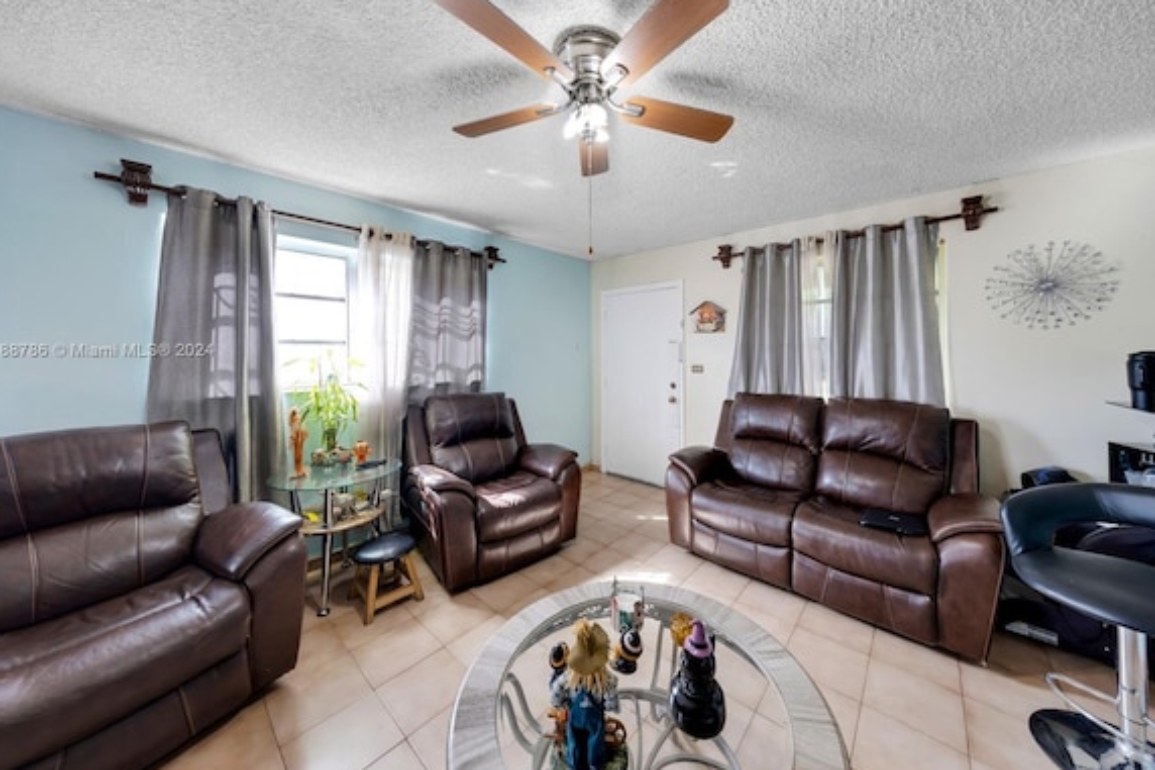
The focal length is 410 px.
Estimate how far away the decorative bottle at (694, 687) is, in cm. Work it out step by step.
Edges: (697, 620), (697, 739)
Physical size ≈ 32.8 cm
Size in pixels = 739 - 620 = 119 px
Distance = focal length * physical size / size in pixels = 410 * 32.8 / 119 = 113.0 cm
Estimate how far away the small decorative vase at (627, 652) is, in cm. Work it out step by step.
Edges: (634, 629), (620, 673)
Physical size ≈ 14.8 cm
Size in pixels = sqrt((634 - 620)^2 + (673 - 629)^2) = 46 px
Distance = focal length * physical size / size in pixels = 410 * 14.8 / 46 = 131.9 cm
